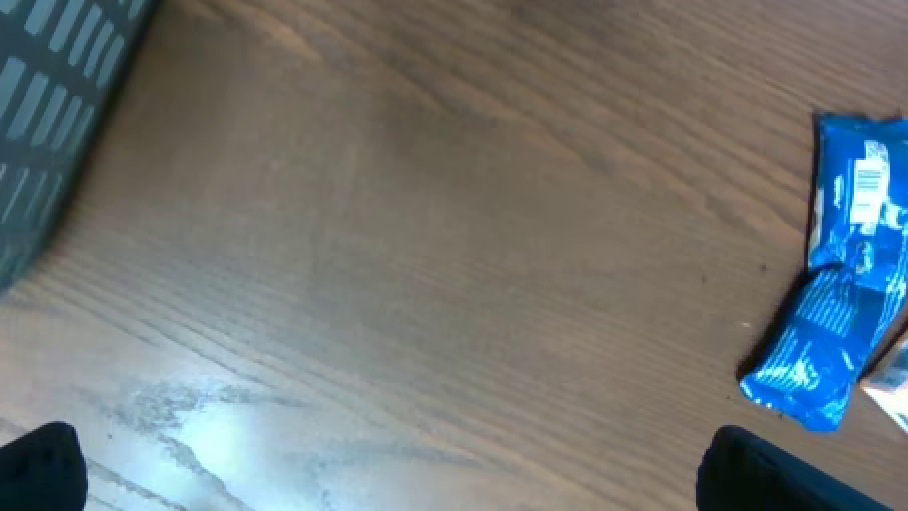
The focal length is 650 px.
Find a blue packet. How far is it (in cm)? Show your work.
Location: (851, 300)
Endpoints: (799, 420), (888, 121)
Span in pixels = sqrt((888 - 799)**2 + (420 - 121)**2) = 312 px
Physical span ~ 18.7 cm
Distance = focal length * physical span / span in pixels = 650 * 18.7 / 312 = 39.0 cm
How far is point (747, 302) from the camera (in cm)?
38.7
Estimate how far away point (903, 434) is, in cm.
39.5
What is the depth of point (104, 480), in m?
0.35
